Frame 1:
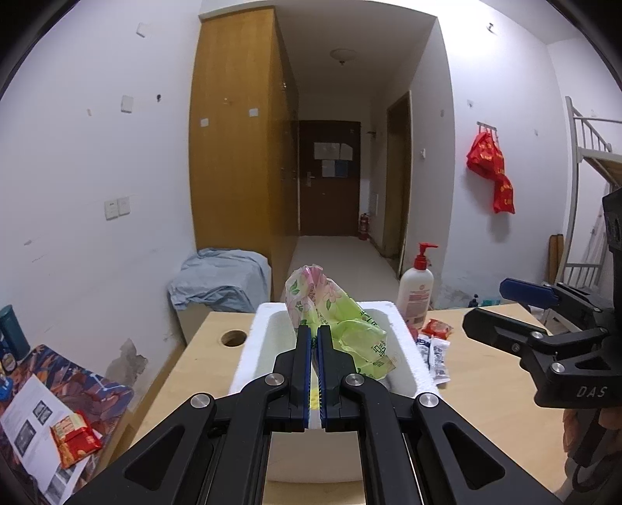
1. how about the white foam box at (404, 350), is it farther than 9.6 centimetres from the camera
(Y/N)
Y
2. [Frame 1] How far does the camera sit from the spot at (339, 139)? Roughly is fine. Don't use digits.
Three hundred fifty-eight centimetres
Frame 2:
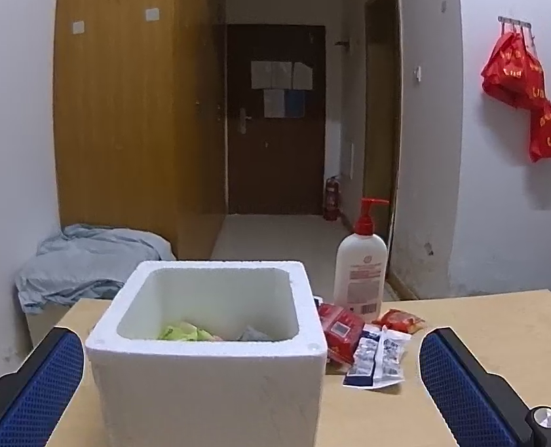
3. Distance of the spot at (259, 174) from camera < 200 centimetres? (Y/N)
N
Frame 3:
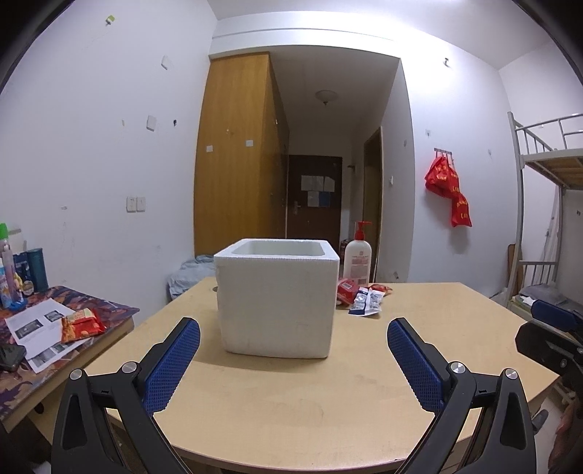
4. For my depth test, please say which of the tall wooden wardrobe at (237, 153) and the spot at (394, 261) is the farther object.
The spot at (394, 261)
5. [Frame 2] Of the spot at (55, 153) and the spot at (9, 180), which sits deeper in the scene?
The spot at (55, 153)
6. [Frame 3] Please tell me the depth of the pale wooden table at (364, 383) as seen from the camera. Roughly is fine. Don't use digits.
Twenty-six centimetres
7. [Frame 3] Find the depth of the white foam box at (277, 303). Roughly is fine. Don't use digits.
Thirty-one centimetres
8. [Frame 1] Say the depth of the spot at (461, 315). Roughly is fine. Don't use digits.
Fifty-four centimetres
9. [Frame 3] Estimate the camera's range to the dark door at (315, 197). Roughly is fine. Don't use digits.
Four hundred twenty-one centimetres
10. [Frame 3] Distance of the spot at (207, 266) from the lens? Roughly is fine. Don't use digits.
One hundred sixty-eight centimetres
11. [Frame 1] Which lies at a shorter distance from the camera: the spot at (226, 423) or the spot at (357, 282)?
The spot at (226, 423)
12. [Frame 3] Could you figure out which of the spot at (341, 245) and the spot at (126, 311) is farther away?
The spot at (341, 245)
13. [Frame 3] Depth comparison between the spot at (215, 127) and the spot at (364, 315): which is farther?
The spot at (215, 127)
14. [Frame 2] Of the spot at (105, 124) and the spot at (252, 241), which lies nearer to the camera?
The spot at (105, 124)
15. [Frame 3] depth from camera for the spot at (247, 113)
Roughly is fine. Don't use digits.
One hundred sixty-three centimetres
